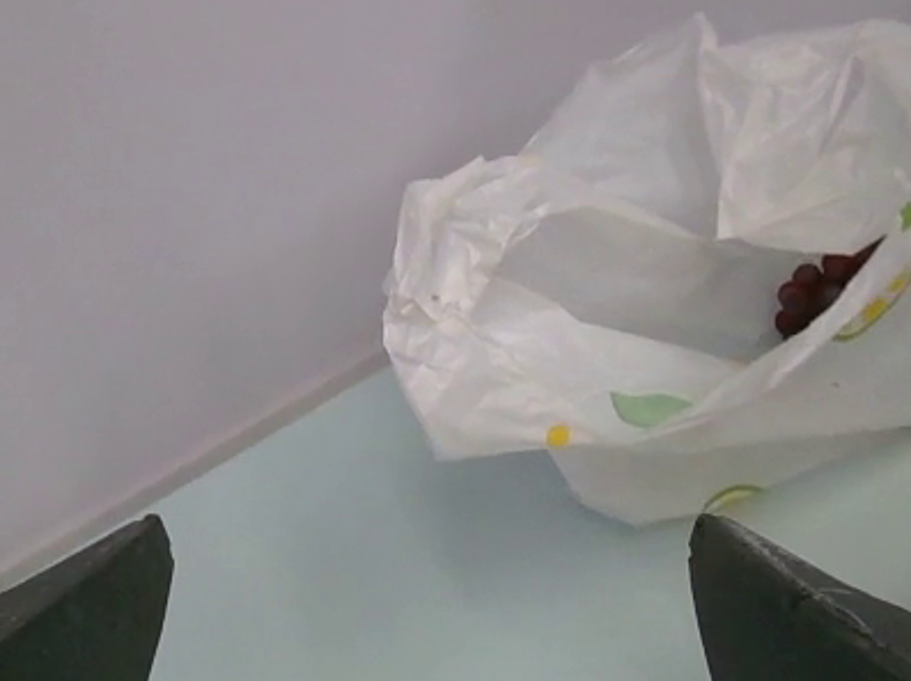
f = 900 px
**I need to line up with the bag @ (705, 269). How far sideways (cm)?**
right: 16.7 cm

**Going 60 cm along the direction the fingers point: short of the bag @ (705, 269) still?**
no

